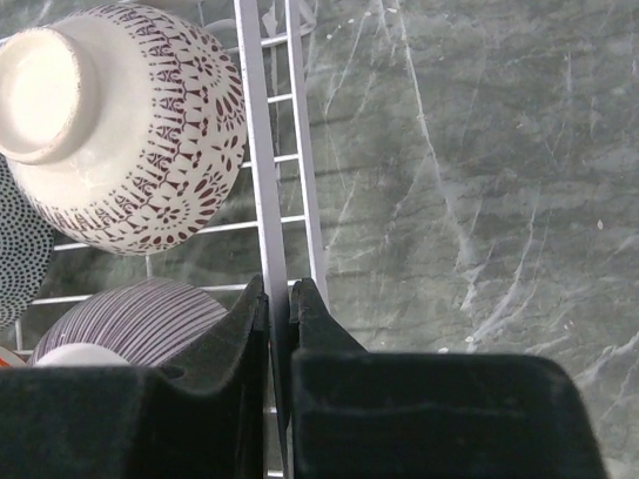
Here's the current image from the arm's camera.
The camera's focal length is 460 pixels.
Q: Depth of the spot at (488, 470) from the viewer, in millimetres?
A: It's roughly 30 mm from the lens.
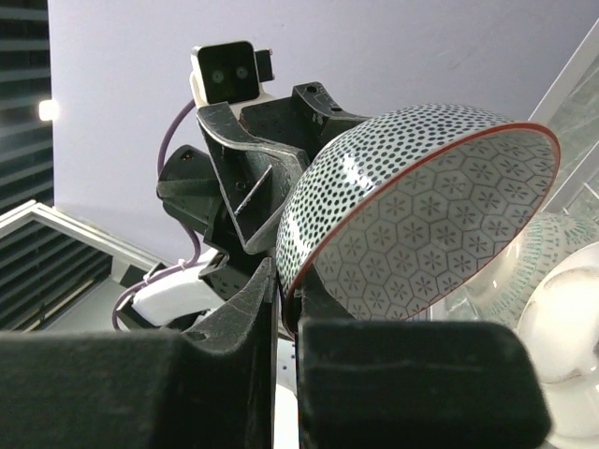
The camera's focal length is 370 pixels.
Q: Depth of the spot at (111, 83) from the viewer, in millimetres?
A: It's roughly 709 mm from the lens.
